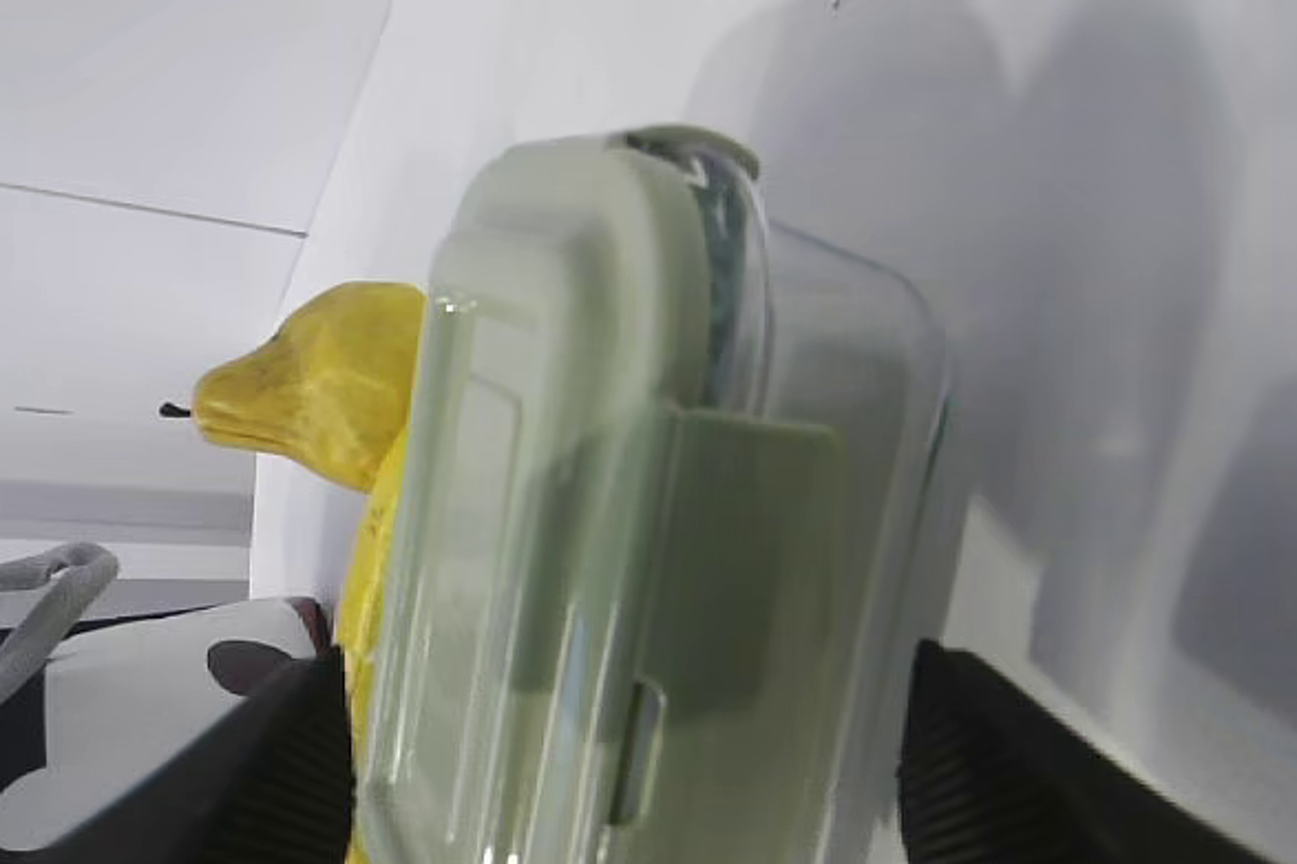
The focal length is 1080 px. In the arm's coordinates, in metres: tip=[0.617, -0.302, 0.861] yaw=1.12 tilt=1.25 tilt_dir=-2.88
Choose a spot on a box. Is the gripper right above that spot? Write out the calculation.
Box: pixel (650, 622)
Where the gripper would land: (991, 744)
Error right in the picture ≈ -0.001 m
Error up in the picture ≈ 0.012 m
Picture right, in the arm's axes = (cos(yaw), sin(yaw)) = (cos(1.12), sin(1.12)) = (0.436, 0.900)
Picture up, in the arm's axes = (-sin(yaw), cos(yaw)) = (-0.900, 0.436)
Move = error right · picture right + error up · picture up = -0.001 · (0.436, 0.900) + 0.012 · (-0.900, 0.436) = (-0.011, 0.004) m
Target = tip + move = (0.617, -0.302) + (-0.011, 0.004) = (0.606, -0.298) m
Distance to move = √((-0.011)² + 0.004²) = 0.012 m
Lined up (within 0.02 m)? 0.012 < 0.02, so yes
